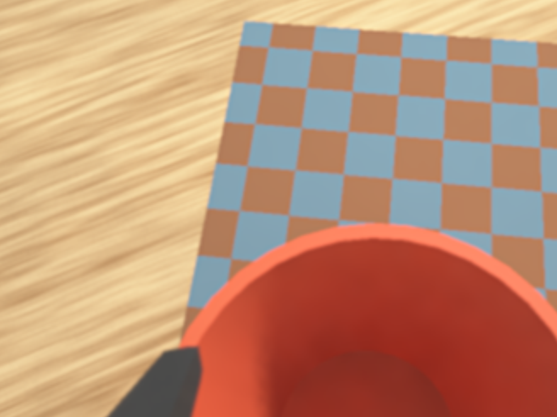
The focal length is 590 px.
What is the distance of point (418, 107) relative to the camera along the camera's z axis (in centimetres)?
21.4

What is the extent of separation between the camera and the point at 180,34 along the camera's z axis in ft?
0.778

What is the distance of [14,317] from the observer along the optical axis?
201 millimetres

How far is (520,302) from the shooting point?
112 mm

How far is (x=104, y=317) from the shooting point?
198 millimetres

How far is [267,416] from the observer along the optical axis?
16.4 centimetres

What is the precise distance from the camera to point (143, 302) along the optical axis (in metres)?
0.198

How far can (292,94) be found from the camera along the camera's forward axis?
0.726ft
